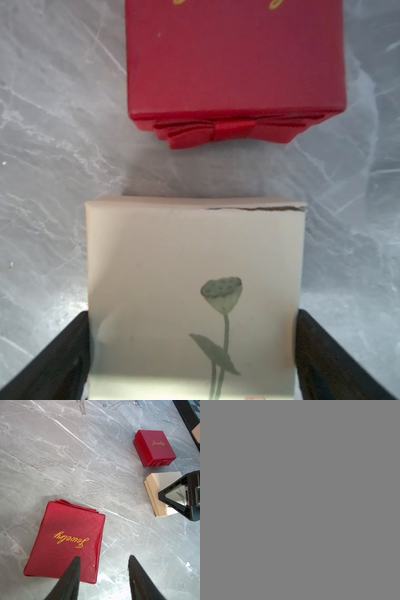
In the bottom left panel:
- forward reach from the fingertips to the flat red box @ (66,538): 49 mm
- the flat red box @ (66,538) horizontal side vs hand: left
